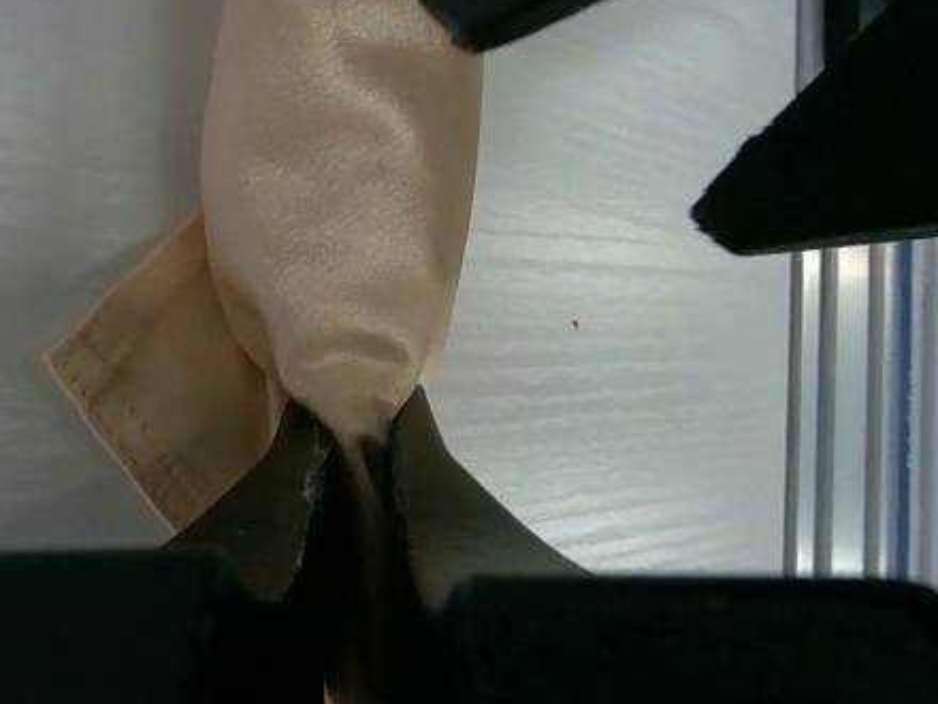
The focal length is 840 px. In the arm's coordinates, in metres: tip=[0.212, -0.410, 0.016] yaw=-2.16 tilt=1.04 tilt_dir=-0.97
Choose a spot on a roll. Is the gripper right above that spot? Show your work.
Roll: pixel (337, 150)
Spot straight below the gripper: (331, 401)
Error right in the image: about -0.017 m
Error up in the image: about 0.039 m
Image right, in the arm's axes = (cos(yaw), sin(yaw)) = (cos(-2.16), sin(-2.16)) = (-0.556, -0.831)
Image up, in the arm's axes = (-sin(yaw), cos(yaw)) = (0.831, -0.556)
Move = error right * image right + error up * image up = -0.017 * (-0.556, -0.831) + 0.039 * (0.831, -0.556) = (0.042, -0.008) m
Target = tip + move = (0.212, -0.410) + (0.042, -0.008) = (0.254, -0.418) m
Distance to move = sqrt(0.042^2 + (-0.008)^2) = 0.043 m
Lined up (within 0.02 m)? 0.043 >= 0.02, so no
